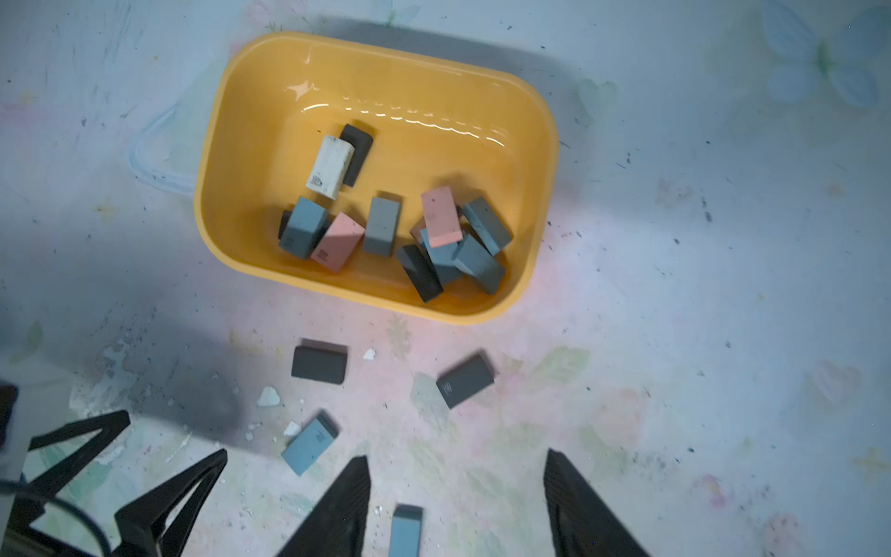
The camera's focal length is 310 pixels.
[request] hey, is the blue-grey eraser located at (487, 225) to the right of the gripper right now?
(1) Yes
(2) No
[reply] 1
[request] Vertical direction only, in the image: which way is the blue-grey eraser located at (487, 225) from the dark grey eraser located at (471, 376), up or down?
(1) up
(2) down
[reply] 1
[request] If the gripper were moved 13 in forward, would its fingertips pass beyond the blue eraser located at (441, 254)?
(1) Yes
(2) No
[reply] 1
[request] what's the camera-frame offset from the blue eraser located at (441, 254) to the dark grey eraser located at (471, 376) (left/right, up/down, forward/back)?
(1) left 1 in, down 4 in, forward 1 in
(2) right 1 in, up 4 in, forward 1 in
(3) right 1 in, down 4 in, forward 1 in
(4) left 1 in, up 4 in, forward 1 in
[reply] 3
